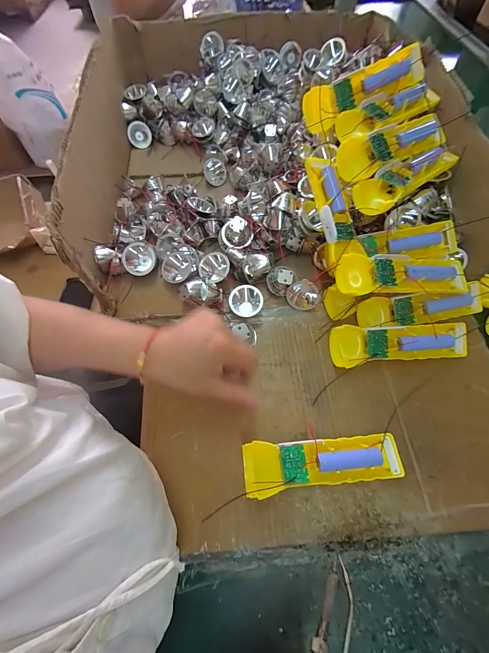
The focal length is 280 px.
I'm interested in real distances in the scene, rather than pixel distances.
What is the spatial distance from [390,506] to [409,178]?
0.363 metres

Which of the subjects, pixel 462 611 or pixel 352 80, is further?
pixel 352 80

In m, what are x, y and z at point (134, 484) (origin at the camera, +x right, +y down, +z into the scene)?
(-0.093, 0.134, 0.234)

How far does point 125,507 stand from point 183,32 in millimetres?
719

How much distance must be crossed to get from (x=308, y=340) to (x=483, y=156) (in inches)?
11.42

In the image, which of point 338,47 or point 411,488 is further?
point 338,47

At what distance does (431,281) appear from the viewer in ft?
1.068

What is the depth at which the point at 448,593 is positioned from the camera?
0.246m

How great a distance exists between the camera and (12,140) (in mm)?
1206

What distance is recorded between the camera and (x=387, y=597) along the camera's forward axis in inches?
9.84

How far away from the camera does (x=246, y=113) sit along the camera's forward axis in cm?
48.6

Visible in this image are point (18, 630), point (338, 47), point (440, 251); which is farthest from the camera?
point (338, 47)

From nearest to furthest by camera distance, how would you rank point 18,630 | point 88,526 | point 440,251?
1. point 18,630
2. point 88,526
3. point 440,251

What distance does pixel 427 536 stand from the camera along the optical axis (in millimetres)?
265

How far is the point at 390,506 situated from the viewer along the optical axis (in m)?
0.276

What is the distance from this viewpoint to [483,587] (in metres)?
0.245

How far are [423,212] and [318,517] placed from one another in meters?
0.384

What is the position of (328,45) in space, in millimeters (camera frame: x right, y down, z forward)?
(138, -464, 455)

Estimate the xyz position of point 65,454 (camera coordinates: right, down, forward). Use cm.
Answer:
(-12.3, 8.8, 19.0)

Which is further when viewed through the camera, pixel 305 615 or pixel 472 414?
pixel 472 414

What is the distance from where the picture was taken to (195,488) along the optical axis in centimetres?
29.6

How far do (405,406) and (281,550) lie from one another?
202 millimetres

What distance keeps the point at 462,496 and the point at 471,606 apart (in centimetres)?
8.4
